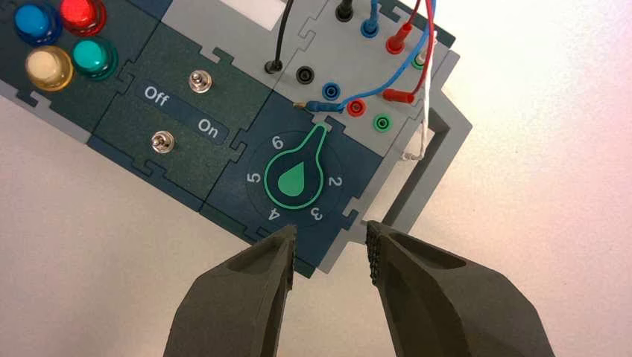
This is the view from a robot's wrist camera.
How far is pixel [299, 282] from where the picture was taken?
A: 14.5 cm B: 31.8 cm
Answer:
B
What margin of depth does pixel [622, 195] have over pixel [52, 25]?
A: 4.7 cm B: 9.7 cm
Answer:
B
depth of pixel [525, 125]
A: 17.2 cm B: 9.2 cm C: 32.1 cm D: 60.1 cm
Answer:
C
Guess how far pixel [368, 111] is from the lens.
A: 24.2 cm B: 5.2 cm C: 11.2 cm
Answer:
A
